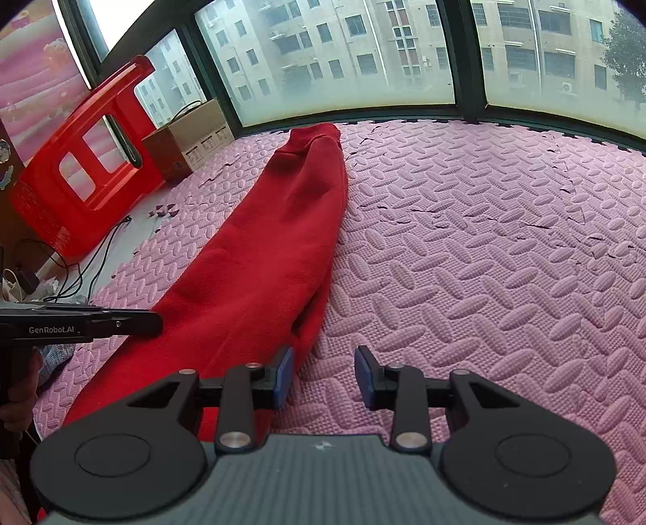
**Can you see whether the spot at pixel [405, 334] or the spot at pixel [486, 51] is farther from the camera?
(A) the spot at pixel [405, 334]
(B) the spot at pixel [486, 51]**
B

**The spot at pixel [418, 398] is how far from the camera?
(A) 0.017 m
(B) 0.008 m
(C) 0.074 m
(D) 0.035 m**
C

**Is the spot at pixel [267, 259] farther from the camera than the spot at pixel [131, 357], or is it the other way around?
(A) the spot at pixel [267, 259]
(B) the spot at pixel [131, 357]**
A

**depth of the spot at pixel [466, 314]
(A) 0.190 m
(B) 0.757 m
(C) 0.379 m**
A

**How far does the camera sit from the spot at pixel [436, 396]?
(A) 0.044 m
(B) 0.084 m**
B

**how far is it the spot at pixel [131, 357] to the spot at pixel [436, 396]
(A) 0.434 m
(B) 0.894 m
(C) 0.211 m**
C

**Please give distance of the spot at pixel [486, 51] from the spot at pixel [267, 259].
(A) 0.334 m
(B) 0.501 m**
B

